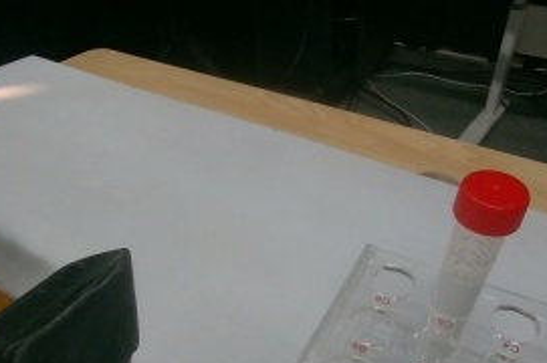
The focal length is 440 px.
**Question:** Please work out how wide the red cap is. Use a full sentence.
**Answer:** From the image, the width of the red cap is estimated at 1.9 cm.

